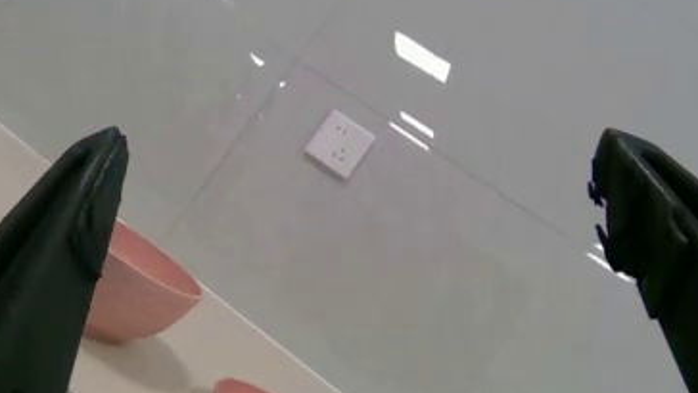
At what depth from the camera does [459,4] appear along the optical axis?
40.19 inches

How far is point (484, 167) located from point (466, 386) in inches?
12.82

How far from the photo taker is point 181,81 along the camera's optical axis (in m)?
1.062

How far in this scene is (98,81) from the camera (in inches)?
42.60

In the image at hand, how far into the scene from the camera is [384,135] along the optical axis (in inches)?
39.60

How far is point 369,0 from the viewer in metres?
1.041

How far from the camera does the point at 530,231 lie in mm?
958

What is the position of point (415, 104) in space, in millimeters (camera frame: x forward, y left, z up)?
(1007, -102, 148)

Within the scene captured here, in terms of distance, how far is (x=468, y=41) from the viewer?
3.313 feet

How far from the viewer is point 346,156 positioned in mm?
1008

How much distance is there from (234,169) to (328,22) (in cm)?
29.5

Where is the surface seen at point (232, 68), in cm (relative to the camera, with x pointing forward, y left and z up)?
(105.4, 20.2, 21.9)

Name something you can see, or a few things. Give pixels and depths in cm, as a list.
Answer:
- bowl (139,288): 46.2 cm

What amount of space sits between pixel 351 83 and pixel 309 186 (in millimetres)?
184

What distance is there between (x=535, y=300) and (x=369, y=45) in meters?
0.477
